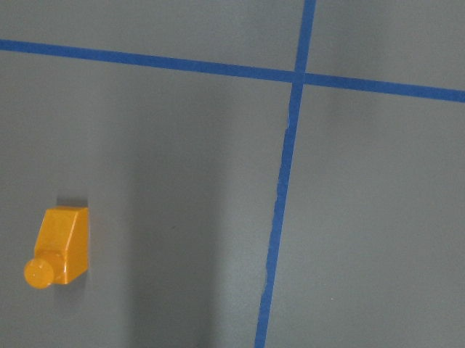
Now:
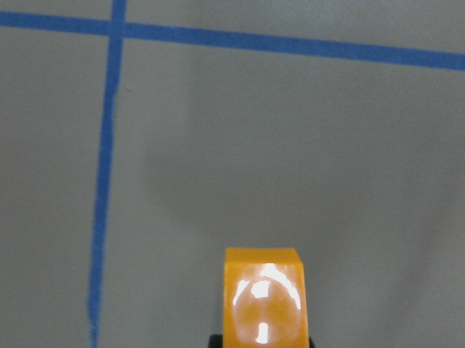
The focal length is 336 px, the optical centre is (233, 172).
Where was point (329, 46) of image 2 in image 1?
[14, 44]
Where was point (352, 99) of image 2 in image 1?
[30, 79]
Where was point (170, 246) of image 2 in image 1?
out of view
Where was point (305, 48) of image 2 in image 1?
[0, 45]
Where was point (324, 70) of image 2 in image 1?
[12, 60]
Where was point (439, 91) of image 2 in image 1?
[83, 74]
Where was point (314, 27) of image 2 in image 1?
[4, 32]
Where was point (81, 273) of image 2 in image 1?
out of view
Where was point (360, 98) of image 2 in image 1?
[35, 78]
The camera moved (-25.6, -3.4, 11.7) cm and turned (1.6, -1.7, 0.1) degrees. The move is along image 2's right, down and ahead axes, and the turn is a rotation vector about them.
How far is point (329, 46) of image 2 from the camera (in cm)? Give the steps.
Match in image 1: (14, 44)
Lens distortion: small
Without the rotation = (14, 44) rotated by (-1.6, 1.7, -0.1) degrees = (30, 57)
Parallax in x = 30 - 329 = -299 px
Pixels from centre = 30 - 233 = -203 px
Depth = (focal length * move right - pixels from centre * move ahead) / parallax = (336 * (-25.6) - (-203) * 11.7) / (-299) = (-8601.6 - (-2375.1)) / (-299) = -6226.5 / (-299) = 20.8 cm
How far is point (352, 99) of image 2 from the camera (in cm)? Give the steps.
Match in image 1: (30, 79)
Lens distortion: small
Without the rotation = (30, 79) rotated by (-1.6, 1.7, -0.1) degrees = (45, 91)
Parallax in x = 45 - 352 = -307 px
Pixels from centre = 45 - 233 = -188 px
Depth = (focal length * move right - pixels from centre * move ahead) / parallax = (336 * (-25.6) - (-188) * 11.7) / (-307) = (-8601.6 - (-2199.6)) / (-307) = -6402 / (-307) = 20.9 cm
